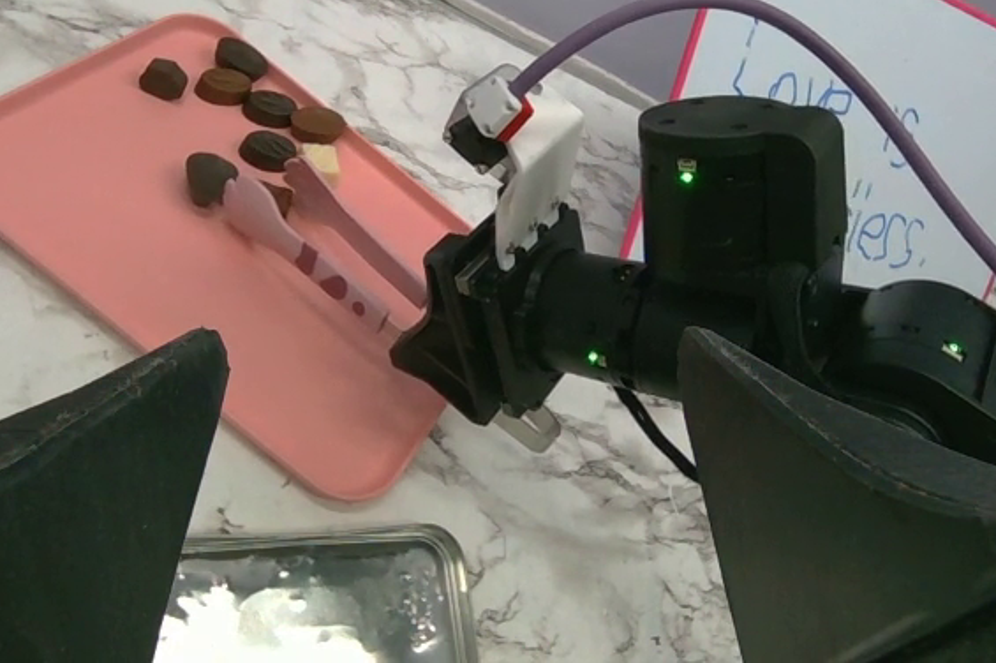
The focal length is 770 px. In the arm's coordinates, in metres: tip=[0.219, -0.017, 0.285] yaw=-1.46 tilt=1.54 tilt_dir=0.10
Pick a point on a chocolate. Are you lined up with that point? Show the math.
Chocolate: at (164, 80)
Spot straight below the gripper: (184, 629)
Error right in the image ≈ -0.088 m
Error up in the image ≈ 0.304 m
Image right, in the arm's axes = (cos(yaw), sin(yaw)) = (cos(-1.46), sin(-1.46)) = (0.111, -0.994)
Image up, in the arm's axes = (-sin(yaw), cos(yaw)) = (0.994, 0.111)
Move = error right × image right + error up × image up = -0.088 × (0.111, -0.994) + 0.304 × (0.994, 0.111) = (0.292, 0.121) m
Goal = tip + move = (0.219, -0.017) + (0.292, 0.121) = (0.511, 0.104) m
Distance to move = √(0.292² + 0.121²) = 0.316 m
Lined up (within 0.02 m)? 0.316 ≥ 0.02, so no
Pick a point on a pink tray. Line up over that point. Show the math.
Pink tray: at (57, 161)
Spot straight below the gripper: (184, 629)
Error right in the image ≈ -0.125 m
Error up in the image ≈ 0.230 m
Image right, in the arm's axes = (cos(yaw), sin(yaw)) = (cos(-1.46), sin(-1.46)) = (0.111, -0.994)
Image up, in the arm's axes = (-sin(yaw), cos(yaw)) = (0.994, 0.111)
Move = error right × image right + error up × image up = -0.125 × (0.111, -0.994) + 0.230 × (0.994, 0.111) = (0.215, 0.150) m
Goal = tip + move = (0.219, -0.017) + (0.215, 0.150) = (0.434, 0.133) m
Distance to move = √(0.215² + 0.150²) = 0.262 m
Already lined up (within 0.02 m)? 0.262 ≥ 0.02, so no
